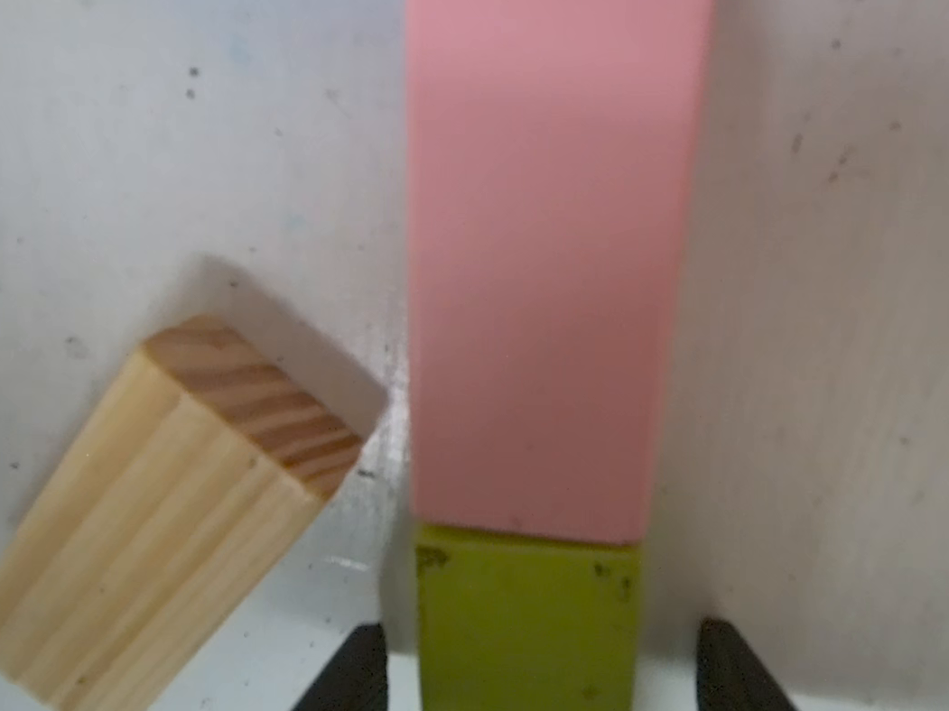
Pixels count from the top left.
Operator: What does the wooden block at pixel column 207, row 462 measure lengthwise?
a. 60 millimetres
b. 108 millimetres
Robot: a. 60 millimetres
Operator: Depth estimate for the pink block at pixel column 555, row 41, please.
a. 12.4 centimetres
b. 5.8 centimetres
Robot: b. 5.8 centimetres
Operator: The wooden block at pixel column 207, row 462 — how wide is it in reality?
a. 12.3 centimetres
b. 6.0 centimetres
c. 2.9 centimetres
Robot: c. 2.9 centimetres
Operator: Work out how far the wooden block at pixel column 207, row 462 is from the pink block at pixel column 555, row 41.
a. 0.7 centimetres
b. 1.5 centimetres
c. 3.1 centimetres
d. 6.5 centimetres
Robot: d. 6.5 centimetres
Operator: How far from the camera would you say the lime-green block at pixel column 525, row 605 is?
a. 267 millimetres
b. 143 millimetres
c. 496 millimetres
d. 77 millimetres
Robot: d. 77 millimetres
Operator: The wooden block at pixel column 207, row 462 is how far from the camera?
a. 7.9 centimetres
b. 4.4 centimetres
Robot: a. 7.9 centimetres
